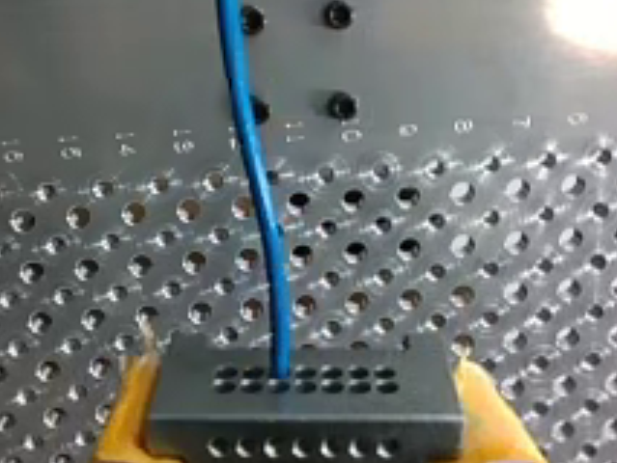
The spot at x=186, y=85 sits 30.5cm from the camera.
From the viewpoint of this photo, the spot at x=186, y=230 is 31.9cm away.
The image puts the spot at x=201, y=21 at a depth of 29.9cm.
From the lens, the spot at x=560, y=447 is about 35.1cm away.
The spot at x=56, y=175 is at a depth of 31.1cm.
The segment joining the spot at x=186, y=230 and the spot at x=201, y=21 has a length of 7.4cm.
